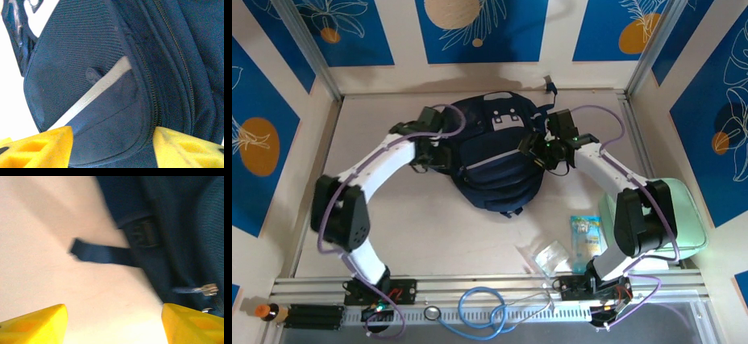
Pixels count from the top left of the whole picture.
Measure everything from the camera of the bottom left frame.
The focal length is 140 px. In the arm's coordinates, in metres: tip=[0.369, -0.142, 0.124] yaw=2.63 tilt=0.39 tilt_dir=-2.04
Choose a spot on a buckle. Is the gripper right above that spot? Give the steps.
Buckle: pixel (143, 233)
Spot straight below the gripper: (115, 279)
Offset right in the picture: about 0.032 m
Offset up in the picture: about 0.061 m
Picture right, in the arm's axes = (cos(yaw), sin(yaw)) = (cos(2.63), sin(2.63)) = (-0.872, 0.490)
Picture up, in the arm's axes = (-sin(yaw), cos(yaw)) = (-0.490, -0.872)
Move = offset right * picture right + offset up * picture up = 0.032 * (-0.872, 0.490) + 0.061 * (-0.490, -0.872) = (-0.058, -0.038) m
Target = tip + move = (0.369, -0.142) + (-0.058, -0.038) = (0.311, -0.180) m
Distance to move = sqrt((-0.058)^2 + (-0.038)^2) = 0.069 m
Lined up (within 0.02 m)? 0.069 >= 0.02, so no
